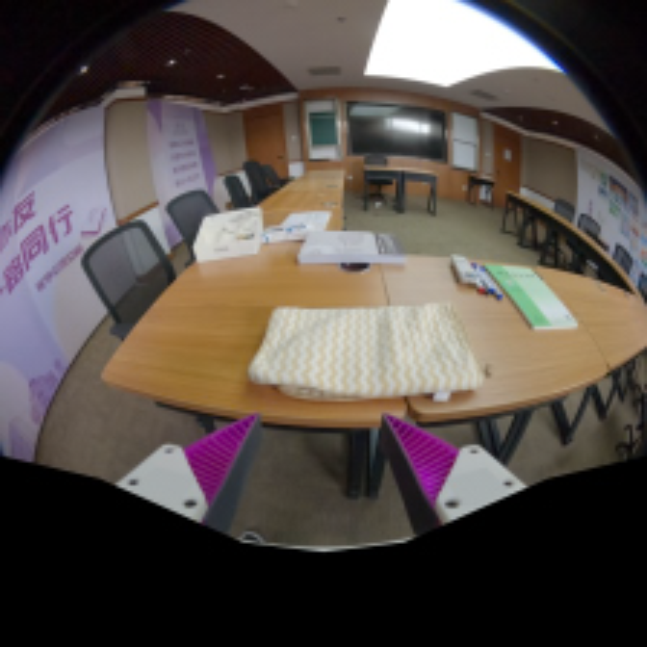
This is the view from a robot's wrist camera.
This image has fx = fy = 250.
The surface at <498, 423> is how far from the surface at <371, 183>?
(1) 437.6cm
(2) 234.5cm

(1)

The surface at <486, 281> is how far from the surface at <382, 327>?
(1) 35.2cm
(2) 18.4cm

(1)

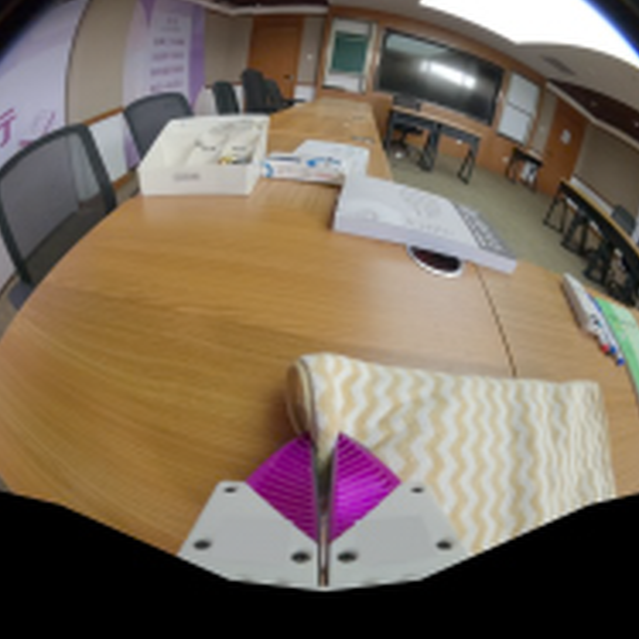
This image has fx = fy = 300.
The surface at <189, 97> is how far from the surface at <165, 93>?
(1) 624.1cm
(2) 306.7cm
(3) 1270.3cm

(2)

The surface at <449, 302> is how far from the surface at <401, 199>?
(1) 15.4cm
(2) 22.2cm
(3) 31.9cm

(2)

